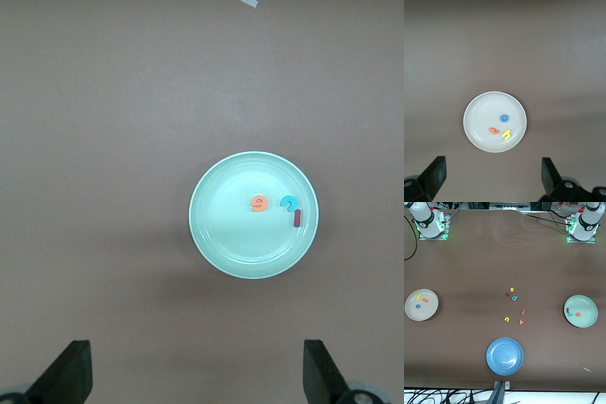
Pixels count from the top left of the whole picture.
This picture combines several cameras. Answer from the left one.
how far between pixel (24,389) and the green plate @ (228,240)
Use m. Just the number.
0.442
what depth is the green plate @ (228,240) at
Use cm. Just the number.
56.8
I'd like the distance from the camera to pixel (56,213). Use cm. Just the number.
58.5
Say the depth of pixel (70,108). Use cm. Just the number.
56.4
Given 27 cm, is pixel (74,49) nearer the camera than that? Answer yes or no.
no
